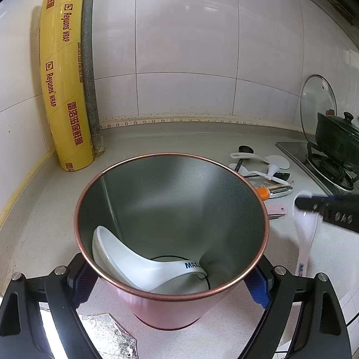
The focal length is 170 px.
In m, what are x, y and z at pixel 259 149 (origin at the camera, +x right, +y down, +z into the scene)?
(0.235, -0.090, 0.451)

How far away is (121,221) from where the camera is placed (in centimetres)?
11.6

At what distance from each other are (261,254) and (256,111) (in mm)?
565

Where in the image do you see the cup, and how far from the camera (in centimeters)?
(170, 221), 13.3 centimeters

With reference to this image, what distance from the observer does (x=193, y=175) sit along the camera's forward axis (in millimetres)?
118

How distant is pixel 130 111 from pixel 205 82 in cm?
23.3

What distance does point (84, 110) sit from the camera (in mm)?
290

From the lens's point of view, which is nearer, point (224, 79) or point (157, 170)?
point (157, 170)

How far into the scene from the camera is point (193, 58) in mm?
381

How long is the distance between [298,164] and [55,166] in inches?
24.99

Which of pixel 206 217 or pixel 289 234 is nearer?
pixel 206 217

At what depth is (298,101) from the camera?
0.49m

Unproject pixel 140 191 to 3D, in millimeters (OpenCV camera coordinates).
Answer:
(-28, 9, 118)

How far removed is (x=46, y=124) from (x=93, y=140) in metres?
0.12

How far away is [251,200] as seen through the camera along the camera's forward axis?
0.09 m

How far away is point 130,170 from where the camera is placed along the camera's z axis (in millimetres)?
110

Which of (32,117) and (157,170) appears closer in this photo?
(157,170)

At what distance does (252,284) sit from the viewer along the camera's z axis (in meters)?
0.07
